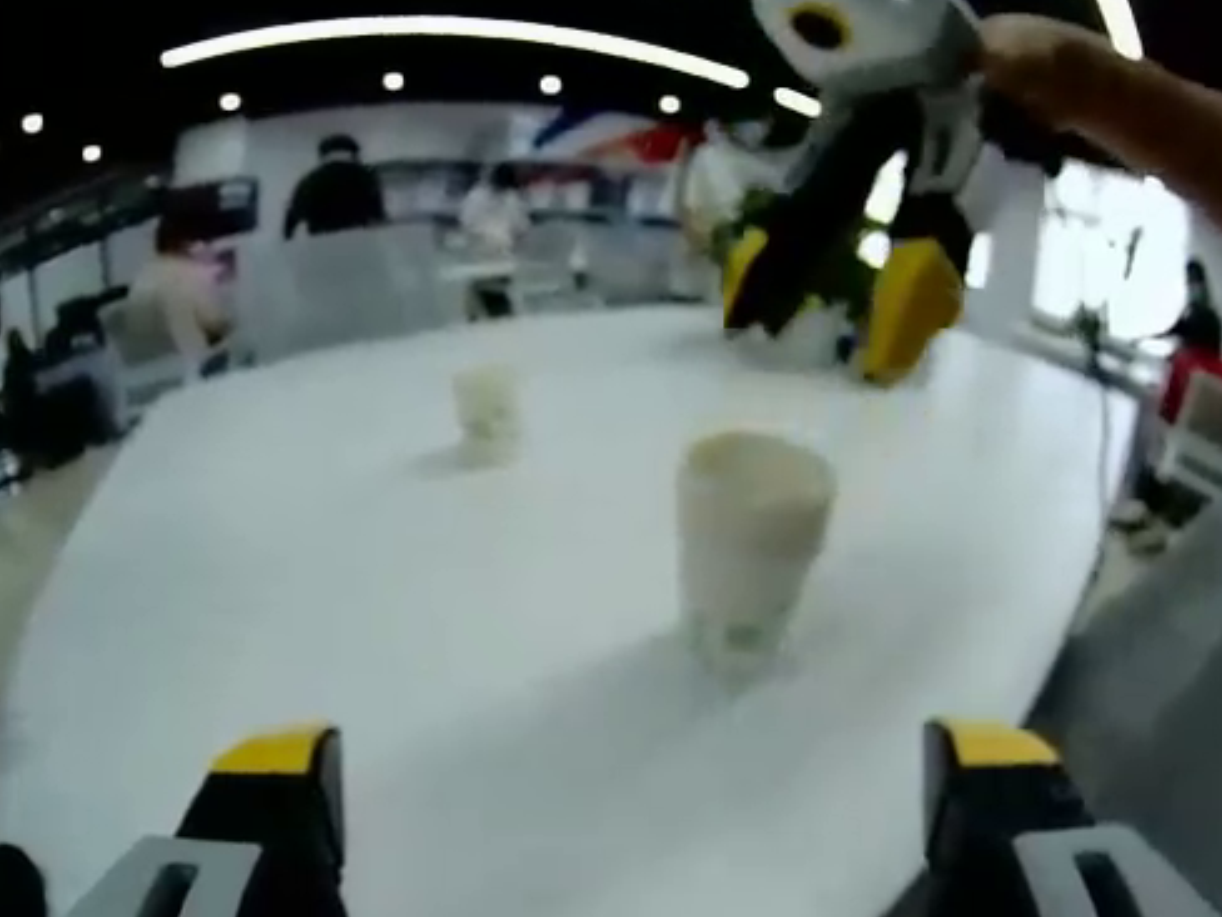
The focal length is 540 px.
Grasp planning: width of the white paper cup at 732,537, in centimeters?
about 6.1 cm
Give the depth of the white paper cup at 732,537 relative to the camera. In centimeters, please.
about 21.4 cm
